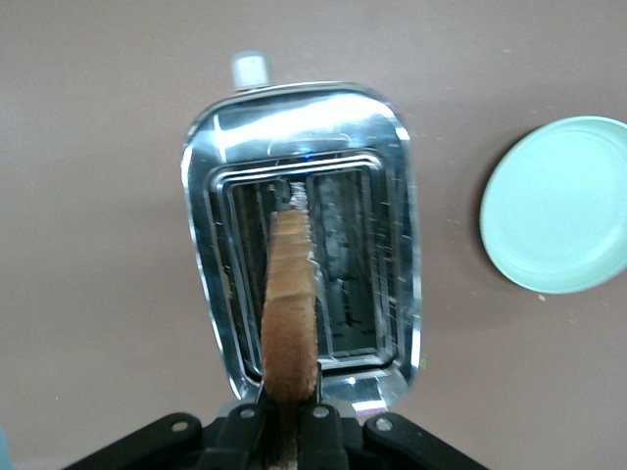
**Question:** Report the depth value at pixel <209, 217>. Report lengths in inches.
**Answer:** 10 in, roughly.

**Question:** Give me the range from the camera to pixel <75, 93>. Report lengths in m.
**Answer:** Pixel <75, 93> sits about 0.40 m away.

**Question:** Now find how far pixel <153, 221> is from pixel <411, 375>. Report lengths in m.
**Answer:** ~0.32 m

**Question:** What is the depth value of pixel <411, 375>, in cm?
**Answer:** Its depth is about 29 cm.

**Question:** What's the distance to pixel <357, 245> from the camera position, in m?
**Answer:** About 0.27 m.

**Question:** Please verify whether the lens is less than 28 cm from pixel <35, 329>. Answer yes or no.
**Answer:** no

